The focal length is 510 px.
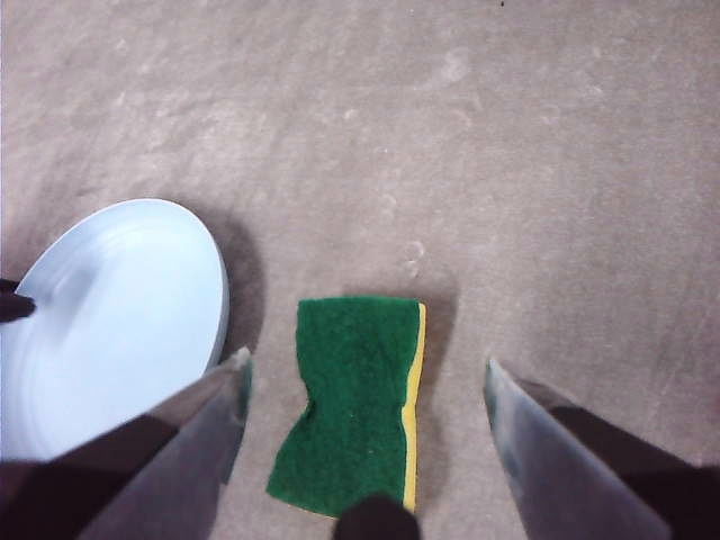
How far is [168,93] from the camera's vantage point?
45.8 cm

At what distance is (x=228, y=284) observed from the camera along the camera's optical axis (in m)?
0.342

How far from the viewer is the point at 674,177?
0.257 meters

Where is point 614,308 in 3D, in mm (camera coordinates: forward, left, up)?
(244, -117, -19)

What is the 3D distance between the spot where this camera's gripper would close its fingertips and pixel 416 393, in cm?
13.0

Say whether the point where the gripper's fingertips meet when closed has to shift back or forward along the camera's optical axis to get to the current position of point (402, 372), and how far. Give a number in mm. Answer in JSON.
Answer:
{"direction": "forward", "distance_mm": 108}

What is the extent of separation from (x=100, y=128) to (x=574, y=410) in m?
0.503

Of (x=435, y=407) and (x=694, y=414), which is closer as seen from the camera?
(x=694, y=414)

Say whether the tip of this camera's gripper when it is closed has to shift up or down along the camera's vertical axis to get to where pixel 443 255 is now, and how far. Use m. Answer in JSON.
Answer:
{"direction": "up", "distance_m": 0.033}

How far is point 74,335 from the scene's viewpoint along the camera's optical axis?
36.7 cm

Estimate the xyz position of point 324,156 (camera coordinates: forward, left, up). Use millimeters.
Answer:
(355, 31, 78)

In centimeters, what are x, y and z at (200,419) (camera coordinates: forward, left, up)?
(9.8, 3.2, -2.9)

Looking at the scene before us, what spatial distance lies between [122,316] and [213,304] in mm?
78

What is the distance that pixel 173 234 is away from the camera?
0.367 meters

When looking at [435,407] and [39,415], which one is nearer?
[435,407]

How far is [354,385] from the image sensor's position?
24.2 centimetres

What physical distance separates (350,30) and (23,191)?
34.6cm

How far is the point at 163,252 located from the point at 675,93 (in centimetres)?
33.6

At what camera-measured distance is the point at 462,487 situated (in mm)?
238

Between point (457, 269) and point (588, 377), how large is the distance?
86mm

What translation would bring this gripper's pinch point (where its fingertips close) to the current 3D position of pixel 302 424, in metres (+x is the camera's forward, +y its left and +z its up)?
(0.120, 0.033, -0.052)

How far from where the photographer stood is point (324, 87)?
0.383 meters

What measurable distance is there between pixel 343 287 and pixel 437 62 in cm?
17.1

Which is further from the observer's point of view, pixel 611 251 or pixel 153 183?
pixel 153 183

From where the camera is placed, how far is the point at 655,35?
29.3cm

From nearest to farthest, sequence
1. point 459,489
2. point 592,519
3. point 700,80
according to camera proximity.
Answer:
1. point 592,519
2. point 459,489
3. point 700,80

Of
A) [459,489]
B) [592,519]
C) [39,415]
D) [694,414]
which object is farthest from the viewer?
[39,415]
